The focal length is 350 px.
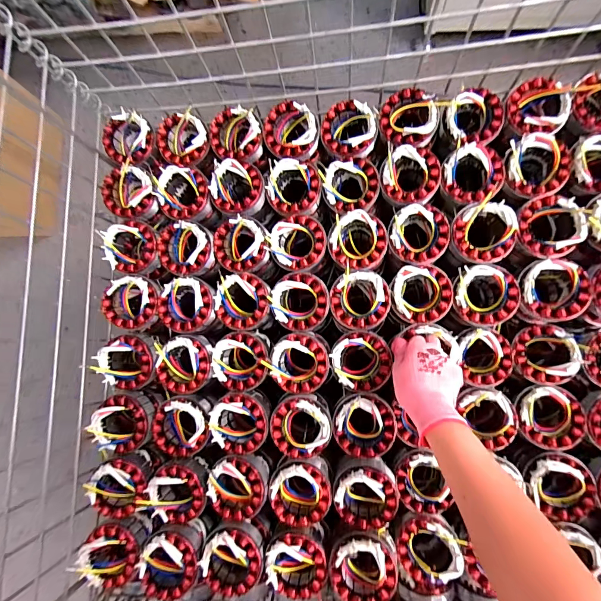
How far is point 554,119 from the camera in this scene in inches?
19.24

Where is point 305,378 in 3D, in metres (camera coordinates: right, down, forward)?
(0.007, 0.114, 0.503)

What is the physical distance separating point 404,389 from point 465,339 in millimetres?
155

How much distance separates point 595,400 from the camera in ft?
1.59

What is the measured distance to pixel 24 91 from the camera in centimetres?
42.7

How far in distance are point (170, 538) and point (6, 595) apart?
175 mm

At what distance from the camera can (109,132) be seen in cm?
56.4

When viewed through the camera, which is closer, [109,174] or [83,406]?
[83,406]

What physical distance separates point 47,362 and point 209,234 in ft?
0.89

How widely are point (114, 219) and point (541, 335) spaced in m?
0.69

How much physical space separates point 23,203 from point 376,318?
47.5 centimetres

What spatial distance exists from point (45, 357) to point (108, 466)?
0.585ft

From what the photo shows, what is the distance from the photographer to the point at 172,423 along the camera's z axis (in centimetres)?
53.0

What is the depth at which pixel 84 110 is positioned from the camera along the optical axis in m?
0.52

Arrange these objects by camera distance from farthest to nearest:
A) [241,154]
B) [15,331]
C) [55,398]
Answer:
[241,154] → [55,398] → [15,331]

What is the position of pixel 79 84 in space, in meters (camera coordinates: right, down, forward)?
(-0.326, -0.319, 0.509)

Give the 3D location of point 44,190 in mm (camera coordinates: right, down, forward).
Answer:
(-337, -145, 455)

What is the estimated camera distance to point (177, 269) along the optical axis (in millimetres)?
541

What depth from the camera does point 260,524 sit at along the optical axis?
0.51 meters

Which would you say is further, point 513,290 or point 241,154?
point 241,154

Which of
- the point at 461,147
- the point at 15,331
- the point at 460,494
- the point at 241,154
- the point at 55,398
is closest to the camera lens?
the point at 460,494

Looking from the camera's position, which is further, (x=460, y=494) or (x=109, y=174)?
(x=109, y=174)

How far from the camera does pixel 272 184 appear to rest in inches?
20.93
